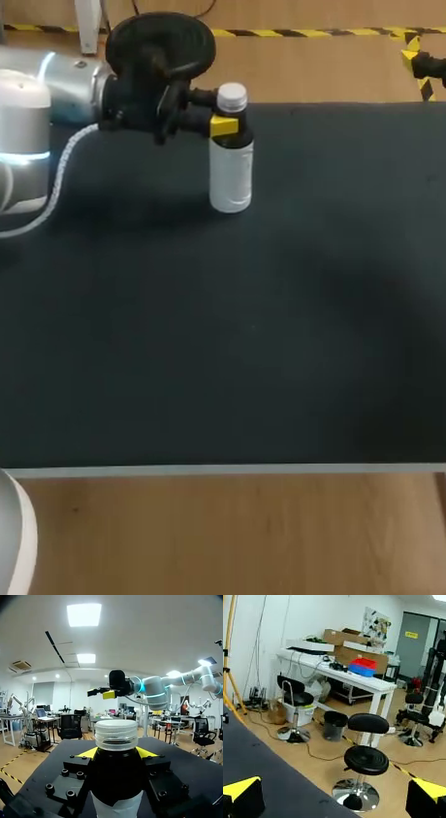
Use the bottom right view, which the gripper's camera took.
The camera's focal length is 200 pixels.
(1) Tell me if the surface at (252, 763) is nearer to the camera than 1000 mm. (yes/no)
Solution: yes
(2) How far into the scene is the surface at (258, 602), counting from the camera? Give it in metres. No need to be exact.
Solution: 2.24 m
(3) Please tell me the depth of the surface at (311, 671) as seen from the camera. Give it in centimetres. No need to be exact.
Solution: 248 cm
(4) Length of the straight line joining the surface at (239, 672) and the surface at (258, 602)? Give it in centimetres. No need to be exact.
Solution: 94 cm
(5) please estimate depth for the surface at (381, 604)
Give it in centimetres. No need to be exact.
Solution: 420 cm
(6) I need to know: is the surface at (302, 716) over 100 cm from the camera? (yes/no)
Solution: yes
